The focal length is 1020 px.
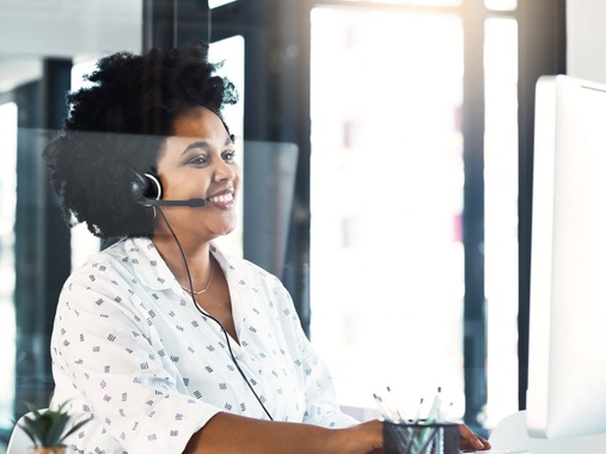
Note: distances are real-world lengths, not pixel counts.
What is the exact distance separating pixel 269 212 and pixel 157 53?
628 millimetres

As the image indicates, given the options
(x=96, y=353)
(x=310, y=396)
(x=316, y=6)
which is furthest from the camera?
(x=316, y=6)

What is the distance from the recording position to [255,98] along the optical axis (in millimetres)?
3026

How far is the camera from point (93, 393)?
1638 millimetres

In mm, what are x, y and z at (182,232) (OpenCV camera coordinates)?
(-258, 11, 2165)

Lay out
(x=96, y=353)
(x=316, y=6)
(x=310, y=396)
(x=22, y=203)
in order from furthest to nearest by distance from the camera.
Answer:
(x=316, y=6) > (x=22, y=203) > (x=310, y=396) > (x=96, y=353)

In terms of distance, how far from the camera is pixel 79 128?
103 inches

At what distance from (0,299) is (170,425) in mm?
1198

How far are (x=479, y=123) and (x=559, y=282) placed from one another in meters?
2.41

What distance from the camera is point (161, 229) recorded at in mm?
2180

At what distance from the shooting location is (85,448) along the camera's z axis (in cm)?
176

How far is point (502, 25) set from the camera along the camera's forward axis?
11.5 ft

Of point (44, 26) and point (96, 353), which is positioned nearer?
point (96, 353)

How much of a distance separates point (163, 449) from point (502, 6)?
2402mm

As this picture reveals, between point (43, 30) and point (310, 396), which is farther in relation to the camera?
point (43, 30)

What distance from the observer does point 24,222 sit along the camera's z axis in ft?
8.74

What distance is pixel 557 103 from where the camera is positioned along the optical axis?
3.48 ft

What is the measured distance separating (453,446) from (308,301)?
1.86 meters

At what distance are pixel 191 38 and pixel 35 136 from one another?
21.5 inches

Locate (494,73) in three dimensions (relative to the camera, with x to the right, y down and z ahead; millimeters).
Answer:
(649, -522, 3477)

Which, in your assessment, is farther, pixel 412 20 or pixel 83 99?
pixel 412 20

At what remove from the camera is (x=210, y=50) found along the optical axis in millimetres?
2947

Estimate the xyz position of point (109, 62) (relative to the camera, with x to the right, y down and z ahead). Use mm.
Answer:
(-525, -446, 2746)
